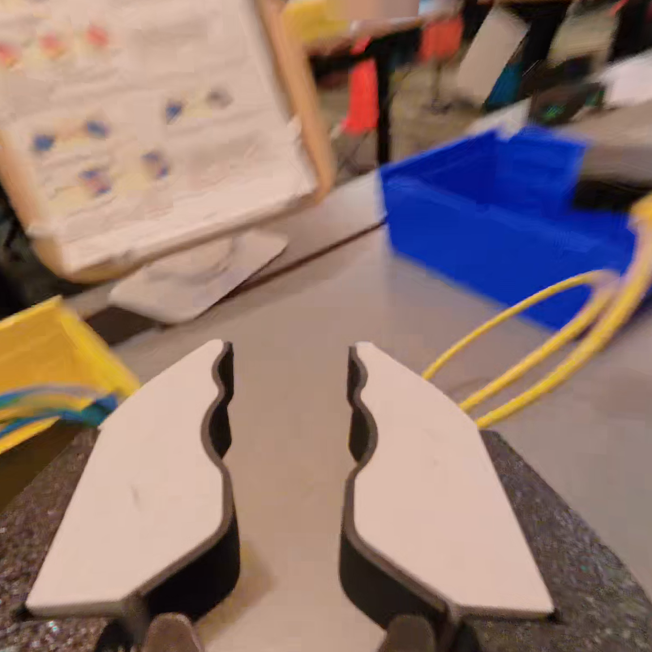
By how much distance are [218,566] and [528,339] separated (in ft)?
1.460

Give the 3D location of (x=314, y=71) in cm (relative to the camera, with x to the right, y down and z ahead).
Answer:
(-6.3, -99.7, 198.2)

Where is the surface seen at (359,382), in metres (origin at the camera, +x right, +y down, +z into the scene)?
(0.008, 0.016, 0.119)

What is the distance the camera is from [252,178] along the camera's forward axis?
52.6 cm

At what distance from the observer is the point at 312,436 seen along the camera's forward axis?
0.381 m

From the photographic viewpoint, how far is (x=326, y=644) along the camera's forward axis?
249 millimetres

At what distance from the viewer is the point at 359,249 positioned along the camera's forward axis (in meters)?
0.639

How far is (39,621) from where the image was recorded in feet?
0.172

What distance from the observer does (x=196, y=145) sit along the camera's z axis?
0.504 metres

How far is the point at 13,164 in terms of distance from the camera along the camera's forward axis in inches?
17.11

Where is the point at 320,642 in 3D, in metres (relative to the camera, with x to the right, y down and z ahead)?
(-0.004, 0.191, 0.251)

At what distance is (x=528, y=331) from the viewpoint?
18.39 inches

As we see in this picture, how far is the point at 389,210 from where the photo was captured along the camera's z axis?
0.593 metres
